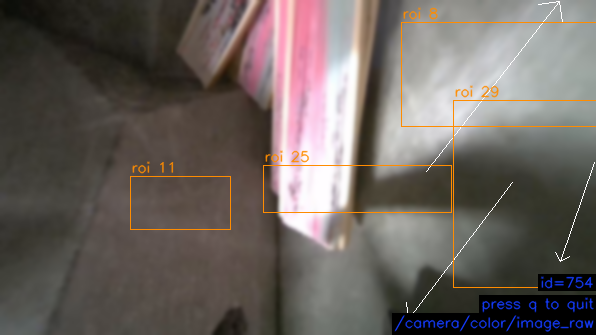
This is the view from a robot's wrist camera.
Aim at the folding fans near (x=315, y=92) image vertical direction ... up
